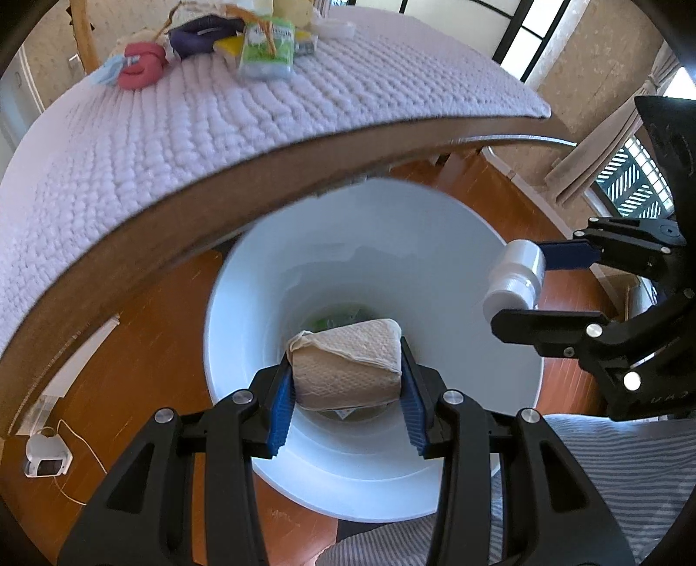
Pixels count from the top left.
- Say the depth of the white trash bin seen at x=491, y=361.
- I'd estimate 234 millimeters.
- Tell me how far into the scene the crumpled beige paper towel wad seen at x=348, y=361 sits, measured from the camera.
- Close to 85 millimeters.
- From this vantage point, how far off is the surface at x=393, y=139?
- About 124 millimeters from the camera.
- Identify whichever of the surface at x=527, y=405 and the white knitted cloth seen at x=182, y=139 lies farther from the camera.
- I think the surface at x=527, y=405.
- Need to know the nearer one: the surface at x=230, y=256 or the surface at x=158, y=227.
- The surface at x=158, y=227 is nearer.
- How much distance separates the camera from the bottle seen at x=515, y=278?
- Approximately 99 millimeters.
